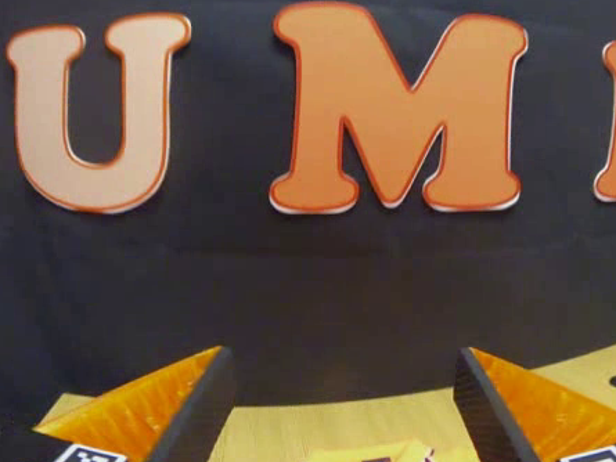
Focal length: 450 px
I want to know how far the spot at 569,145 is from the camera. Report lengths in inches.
~25.5 inches
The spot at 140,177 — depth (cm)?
~62.2 centimetres
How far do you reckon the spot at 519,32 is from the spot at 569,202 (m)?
~0.345 metres
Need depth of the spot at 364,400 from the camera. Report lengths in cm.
~76.0 centimetres
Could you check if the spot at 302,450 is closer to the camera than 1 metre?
yes
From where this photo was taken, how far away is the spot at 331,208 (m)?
~0.647 metres
